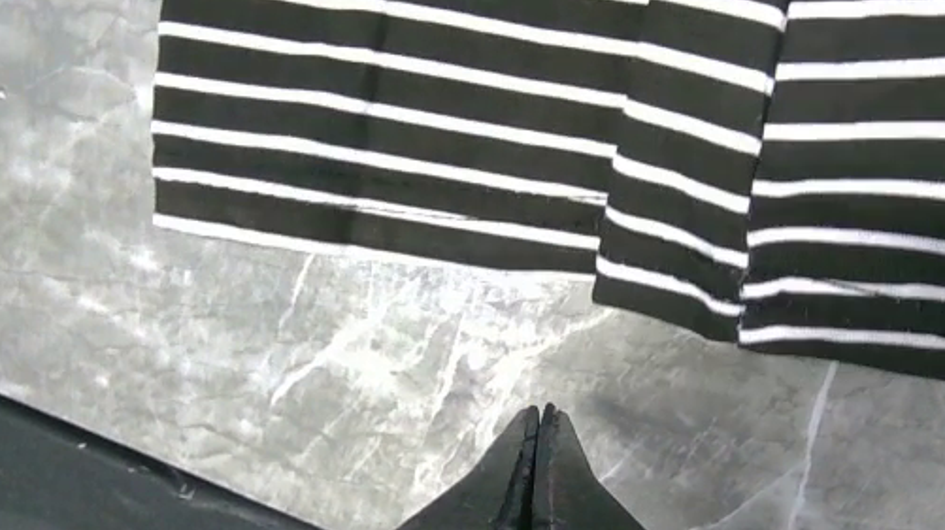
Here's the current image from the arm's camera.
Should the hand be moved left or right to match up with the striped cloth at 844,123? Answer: Right.
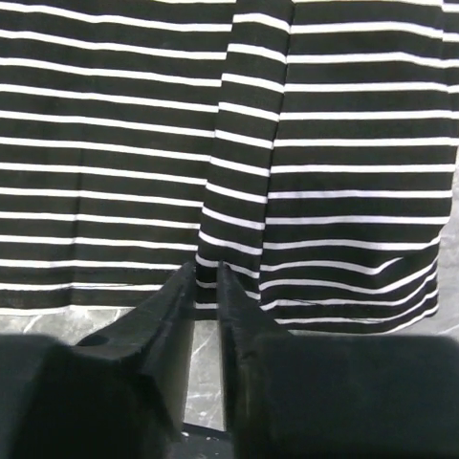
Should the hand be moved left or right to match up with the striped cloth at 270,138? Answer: Right.
